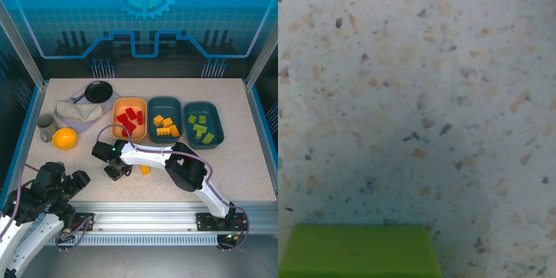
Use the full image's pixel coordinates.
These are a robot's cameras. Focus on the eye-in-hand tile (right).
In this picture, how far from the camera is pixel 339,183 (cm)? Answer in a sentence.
From the viewpoint of this photo, pixel 339,183 is 8.3 cm away.
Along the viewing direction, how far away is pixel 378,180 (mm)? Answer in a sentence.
Pixel 378,180 is at a depth of 84 mm.
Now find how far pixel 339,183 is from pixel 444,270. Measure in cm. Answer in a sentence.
Measured point to point, pixel 444,270 and pixel 339,183 are 3.4 cm apart.
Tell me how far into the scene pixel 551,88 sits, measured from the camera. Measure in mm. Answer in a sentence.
Pixel 551,88 sits 84 mm from the camera.
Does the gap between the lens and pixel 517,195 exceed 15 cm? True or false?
False
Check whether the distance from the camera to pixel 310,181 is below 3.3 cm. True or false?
False
